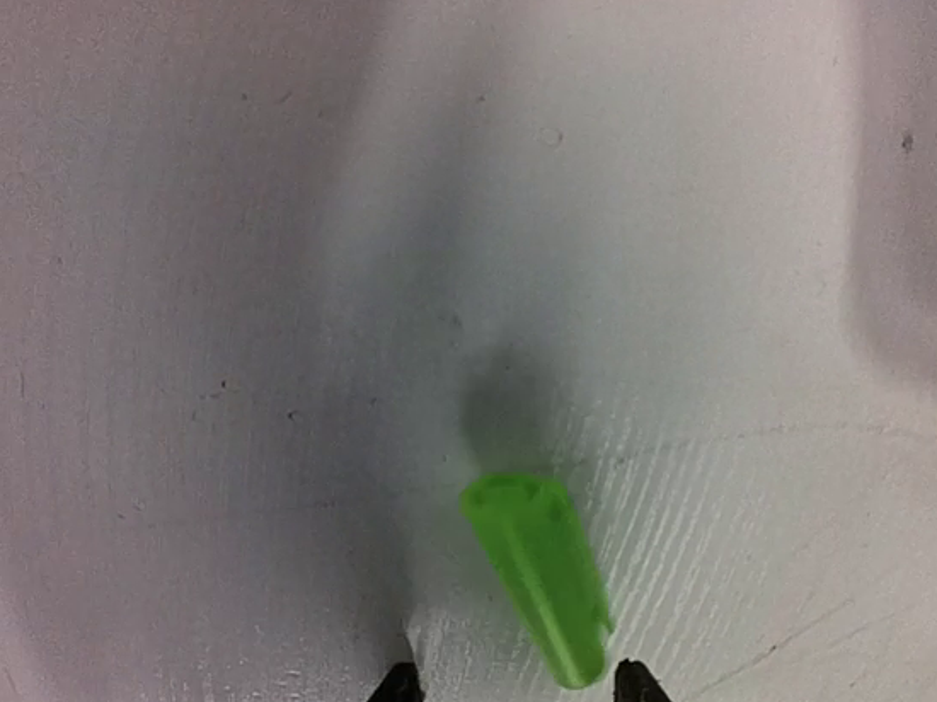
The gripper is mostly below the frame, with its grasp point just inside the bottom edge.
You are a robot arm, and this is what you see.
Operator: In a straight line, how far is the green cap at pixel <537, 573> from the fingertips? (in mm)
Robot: Approximately 24 mm.
